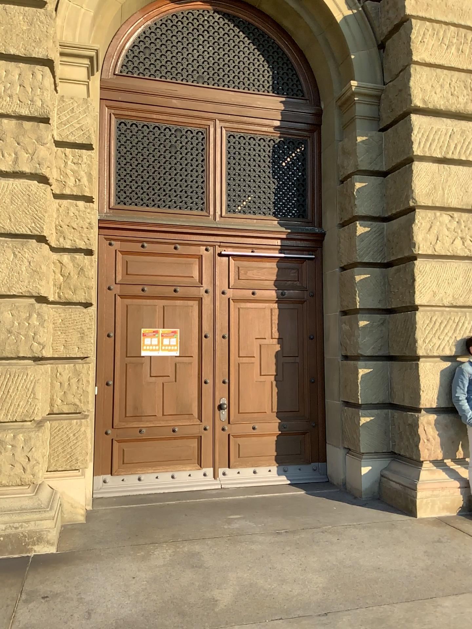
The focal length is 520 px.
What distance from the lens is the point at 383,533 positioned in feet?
14.4

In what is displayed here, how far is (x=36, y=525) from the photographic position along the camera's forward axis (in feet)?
13.2

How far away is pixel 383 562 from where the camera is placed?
12.3ft

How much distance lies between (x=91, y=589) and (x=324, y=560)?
1.64 metres

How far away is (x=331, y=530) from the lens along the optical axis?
4.46 m

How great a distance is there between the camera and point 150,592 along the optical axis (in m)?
3.31

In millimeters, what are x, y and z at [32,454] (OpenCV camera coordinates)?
(-1692, 1225, 4348)

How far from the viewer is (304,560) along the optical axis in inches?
150

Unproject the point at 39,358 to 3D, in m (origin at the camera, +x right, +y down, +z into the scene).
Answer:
(-1.68, 0.44, 4.47)

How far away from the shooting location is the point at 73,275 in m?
4.96

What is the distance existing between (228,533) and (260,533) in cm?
27

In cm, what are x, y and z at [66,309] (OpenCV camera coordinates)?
(-157, 2, 487)

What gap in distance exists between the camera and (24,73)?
179 inches

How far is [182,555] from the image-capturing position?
3.90m
